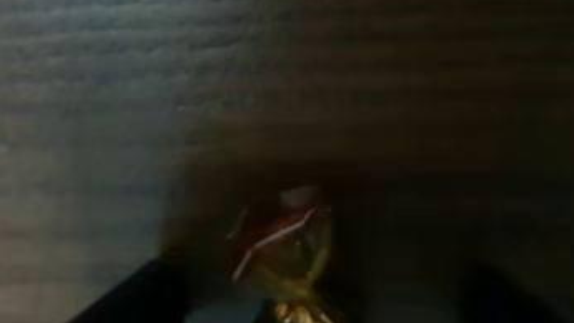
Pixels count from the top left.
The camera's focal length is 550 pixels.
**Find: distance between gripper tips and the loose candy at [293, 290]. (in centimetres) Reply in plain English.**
Straight-line range from the fingertips to the loose candy at [293, 290]: 1.8 centimetres.

